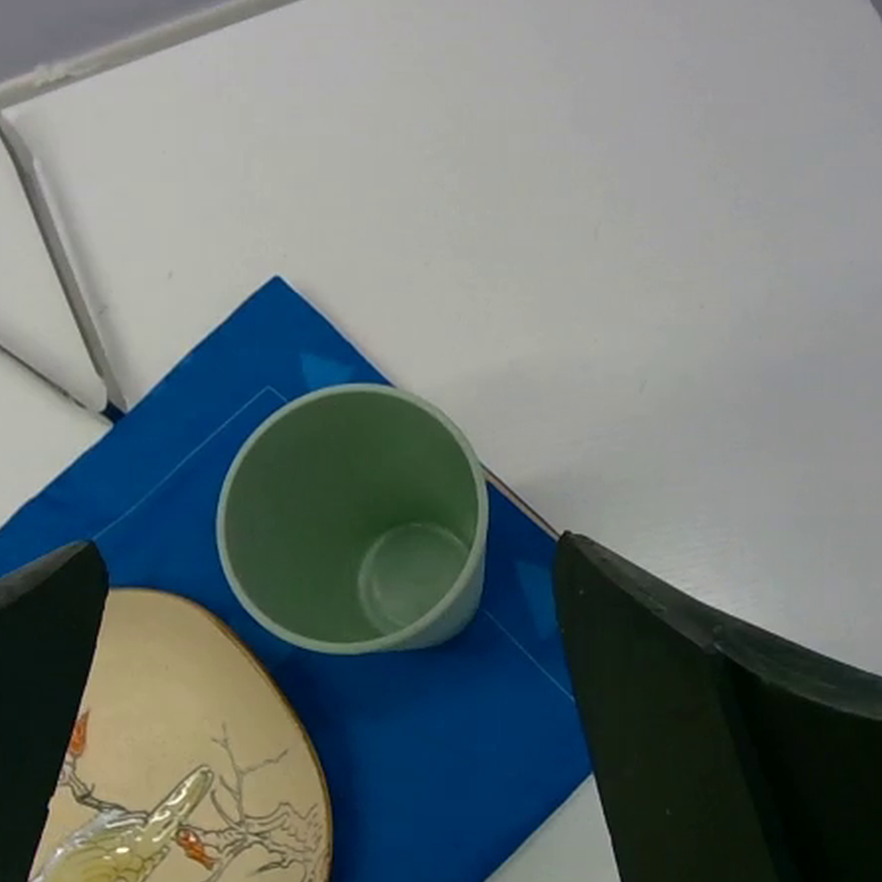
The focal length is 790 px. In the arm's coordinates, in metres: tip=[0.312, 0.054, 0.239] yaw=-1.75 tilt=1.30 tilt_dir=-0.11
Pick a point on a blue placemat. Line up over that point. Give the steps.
Blue placemat: pixel (449, 746)
Spot straight below the gripper: (414, 639)
Offset right in the image ~ -0.012 m, ignoring height (the point only appears right of the landing spot because of the viewpoint)
Offset up in the image ~ -0.020 m
Image right, in the arm's axes = (cos(yaw), sin(yaw)) = (cos(-1.75), sin(-1.75)) = (-0.178, -0.984)
Image up, in the arm's axes = (-sin(yaw), cos(yaw)) = (0.984, -0.178)
Move = offset right * image right + offset up * image up = -0.012 * (-0.178, -0.984) + (-0.020) * (0.984, -0.178) = (-0.018, 0.015) m
Target = tip + move = (0.312, 0.054) + (-0.018, 0.015) = (0.294, 0.069) m
Distance to move = sqrt((-0.018)**2 + 0.015**2) = 0.023 m
Lined up to begin with (within 0.02 m)? 0.023 >= 0.02, so no
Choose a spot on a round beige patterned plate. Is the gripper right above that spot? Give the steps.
Round beige patterned plate: pixel (188, 817)
Spot straight below the gripper: (414, 639)
Offset right in the image ~ -0.127 m
Offset up in the image ~ -0.047 m
Image right, in the arm's axes = (cos(yaw), sin(yaw)) = (cos(-1.75), sin(-1.75)) = (-0.178, -0.984)
Image up, in the arm's axes = (-sin(yaw), cos(yaw)) = (0.984, -0.178)
Move = offset right * image right + offset up * image up = -0.127 * (-0.178, -0.984) + (-0.047) * (0.984, -0.178) = (-0.024, 0.133) m
Target = tip + move = (0.312, 0.054) + (-0.024, 0.133) = (0.288, 0.187) m
Distance to move = sqrt((-0.024)**2 + 0.133**2) = 0.135 m
Lined up (within 0.02 m)? 0.135 >= 0.02, so no
